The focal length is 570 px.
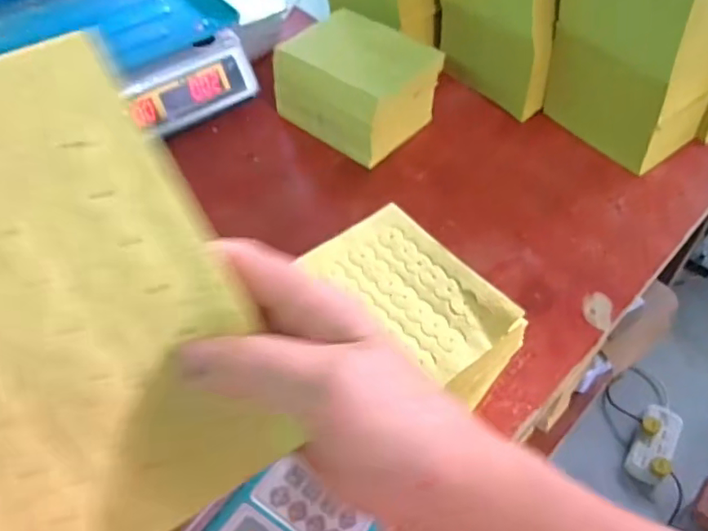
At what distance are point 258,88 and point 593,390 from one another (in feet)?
2.487

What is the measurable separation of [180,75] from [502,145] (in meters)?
0.385

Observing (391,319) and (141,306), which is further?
(391,319)

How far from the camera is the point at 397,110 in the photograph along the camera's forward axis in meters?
0.690

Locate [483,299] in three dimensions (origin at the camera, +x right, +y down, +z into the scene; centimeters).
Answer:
(10.3, 2.7, 43.5)

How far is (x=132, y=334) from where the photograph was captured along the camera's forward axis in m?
0.215

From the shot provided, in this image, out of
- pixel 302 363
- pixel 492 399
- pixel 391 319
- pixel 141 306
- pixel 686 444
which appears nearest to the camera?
pixel 302 363

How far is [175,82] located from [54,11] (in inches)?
7.00

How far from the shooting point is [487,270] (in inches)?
24.05

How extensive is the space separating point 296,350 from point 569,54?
61.5cm

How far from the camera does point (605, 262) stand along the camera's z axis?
0.587 metres

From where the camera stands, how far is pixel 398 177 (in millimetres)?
700

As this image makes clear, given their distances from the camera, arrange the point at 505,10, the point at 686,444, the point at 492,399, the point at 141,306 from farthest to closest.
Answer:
the point at 686,444 → the point at 505,10 → the point at 492,399 → the point at 141,306

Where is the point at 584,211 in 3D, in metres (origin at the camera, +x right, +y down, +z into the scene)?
(0.269, -0.062, 0.638)

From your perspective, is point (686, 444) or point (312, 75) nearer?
point (312, 75)

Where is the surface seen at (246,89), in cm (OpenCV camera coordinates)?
(-12.6, -21.4, 77.0)

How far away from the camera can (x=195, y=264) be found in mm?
221

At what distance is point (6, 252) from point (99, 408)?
0.059 m

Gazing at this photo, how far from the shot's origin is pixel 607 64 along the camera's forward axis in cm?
63.9

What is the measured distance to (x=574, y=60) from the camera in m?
0.674

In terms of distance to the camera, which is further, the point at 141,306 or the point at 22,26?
the point at 22,26

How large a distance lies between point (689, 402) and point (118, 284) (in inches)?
60.27

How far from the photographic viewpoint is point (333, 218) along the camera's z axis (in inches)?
26.07
